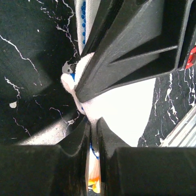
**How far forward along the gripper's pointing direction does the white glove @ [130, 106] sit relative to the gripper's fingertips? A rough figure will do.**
4 cm

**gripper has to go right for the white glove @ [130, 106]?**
yes

